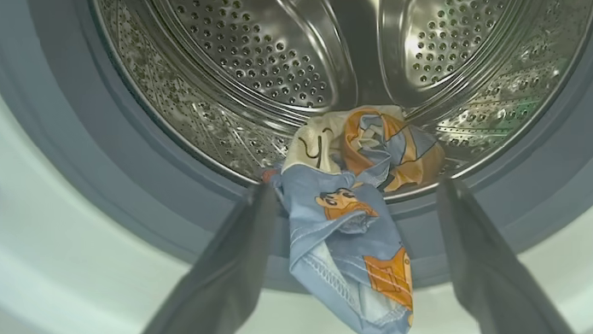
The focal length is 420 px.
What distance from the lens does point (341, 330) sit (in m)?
0.280

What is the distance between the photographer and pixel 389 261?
252 mm

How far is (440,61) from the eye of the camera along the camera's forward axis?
22.20 inches

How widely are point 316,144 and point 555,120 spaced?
0.185 meters

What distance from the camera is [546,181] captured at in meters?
0.238

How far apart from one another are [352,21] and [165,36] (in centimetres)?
23.9

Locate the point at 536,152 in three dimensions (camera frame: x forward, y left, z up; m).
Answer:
(0.266, -0.164, 0.009)

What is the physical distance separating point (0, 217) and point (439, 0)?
50.1cm

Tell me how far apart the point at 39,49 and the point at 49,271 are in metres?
0.136

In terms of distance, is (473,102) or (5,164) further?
(473,102)

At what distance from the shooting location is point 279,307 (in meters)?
0.274

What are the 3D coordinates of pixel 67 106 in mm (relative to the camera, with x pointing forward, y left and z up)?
(206, 103, 28)

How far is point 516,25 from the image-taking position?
0.509 meters

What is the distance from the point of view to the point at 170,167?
10.95 inches

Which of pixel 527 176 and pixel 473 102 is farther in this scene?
pixel 473 102

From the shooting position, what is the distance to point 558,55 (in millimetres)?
429

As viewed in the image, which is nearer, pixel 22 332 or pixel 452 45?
pixel 22 332
